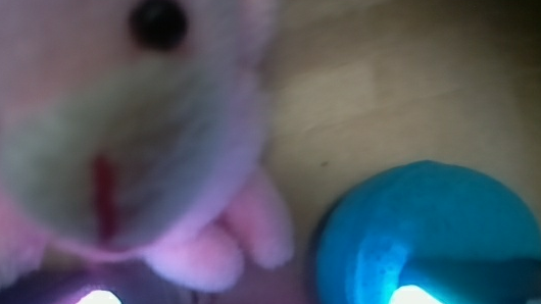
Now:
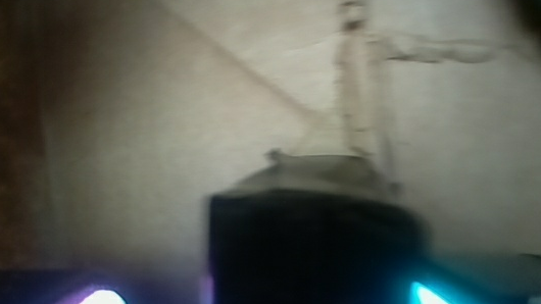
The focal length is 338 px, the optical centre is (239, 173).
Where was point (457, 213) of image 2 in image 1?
out of view
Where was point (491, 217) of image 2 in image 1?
out of view
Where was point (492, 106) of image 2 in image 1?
out of view
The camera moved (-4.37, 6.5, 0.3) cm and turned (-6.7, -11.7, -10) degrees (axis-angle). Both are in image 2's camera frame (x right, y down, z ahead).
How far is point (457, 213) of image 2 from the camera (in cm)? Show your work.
Match in image 1: out of view, so can't triangulate
Depth by eye ≈ 6.6 cm
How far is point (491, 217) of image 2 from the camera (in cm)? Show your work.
Match in image 1: out of view, so can't triangulate
Depth by eye ≈ 6.5 cm
